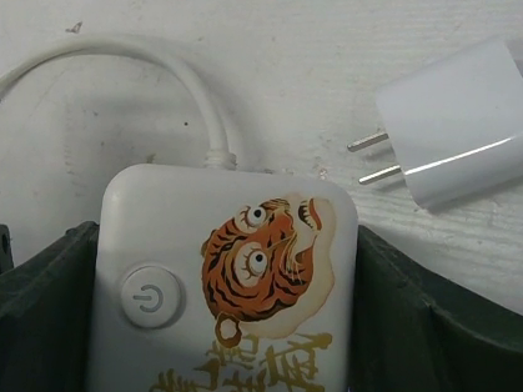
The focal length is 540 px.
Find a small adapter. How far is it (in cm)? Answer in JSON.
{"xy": [468, 137], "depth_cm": 16.0}
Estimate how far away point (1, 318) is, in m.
0.08
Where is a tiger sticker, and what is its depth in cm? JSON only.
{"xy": [267, 250], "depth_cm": 10.9}
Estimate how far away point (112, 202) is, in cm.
11.1
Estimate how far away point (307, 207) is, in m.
0.11
